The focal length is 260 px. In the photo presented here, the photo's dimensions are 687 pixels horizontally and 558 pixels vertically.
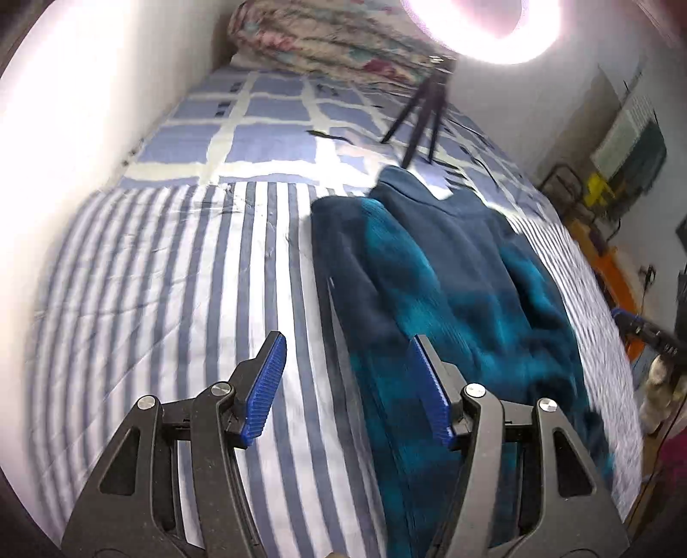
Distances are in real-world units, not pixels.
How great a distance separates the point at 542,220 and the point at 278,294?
25.30 inches

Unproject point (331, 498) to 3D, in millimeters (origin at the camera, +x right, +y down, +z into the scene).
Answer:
(-8, 143, 123)

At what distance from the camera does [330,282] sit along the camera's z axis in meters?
0.209

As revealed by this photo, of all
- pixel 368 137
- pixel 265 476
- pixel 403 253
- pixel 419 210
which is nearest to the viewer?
pixel 265 476

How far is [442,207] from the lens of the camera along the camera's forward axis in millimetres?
300

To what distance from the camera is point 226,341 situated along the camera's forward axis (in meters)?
0.167

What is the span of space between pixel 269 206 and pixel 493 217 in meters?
0.297

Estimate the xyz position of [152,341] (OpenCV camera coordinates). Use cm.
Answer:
(-13.5, 4.8, 14.6)

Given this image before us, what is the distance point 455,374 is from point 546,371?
0.617ft

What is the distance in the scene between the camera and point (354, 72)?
2.237 ft

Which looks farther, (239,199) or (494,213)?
(494,213)

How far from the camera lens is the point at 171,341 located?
0.152m

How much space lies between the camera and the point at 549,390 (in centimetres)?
17.1

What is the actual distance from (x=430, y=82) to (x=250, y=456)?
20.30 inches

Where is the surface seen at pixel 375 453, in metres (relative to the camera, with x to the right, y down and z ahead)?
(0.020, 0.118, 0.144)

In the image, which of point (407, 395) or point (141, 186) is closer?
point (407, 395)

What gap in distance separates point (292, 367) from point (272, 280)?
71mm

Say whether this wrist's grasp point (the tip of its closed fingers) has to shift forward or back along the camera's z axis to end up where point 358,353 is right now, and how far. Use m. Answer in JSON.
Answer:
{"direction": "forward", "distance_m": 0.040}

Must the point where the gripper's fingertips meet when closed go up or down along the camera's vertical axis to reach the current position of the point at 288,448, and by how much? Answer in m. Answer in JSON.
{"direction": "down", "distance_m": 0.076}

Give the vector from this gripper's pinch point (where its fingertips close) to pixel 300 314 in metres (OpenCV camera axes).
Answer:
(-0.033, -0.003, 0.067)

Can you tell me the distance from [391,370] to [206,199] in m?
0.221

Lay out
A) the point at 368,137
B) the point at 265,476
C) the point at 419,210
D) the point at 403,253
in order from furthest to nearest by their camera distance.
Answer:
the point at 368,137, the point at 419,210, the point at 403,253, the point at 265,476

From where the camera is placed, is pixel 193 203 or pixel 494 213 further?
pixel 494 213

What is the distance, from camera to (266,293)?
0.198 metres

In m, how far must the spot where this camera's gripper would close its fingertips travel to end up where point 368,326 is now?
0.044

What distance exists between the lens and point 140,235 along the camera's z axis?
7.27 inches

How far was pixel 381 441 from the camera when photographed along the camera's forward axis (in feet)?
0.473
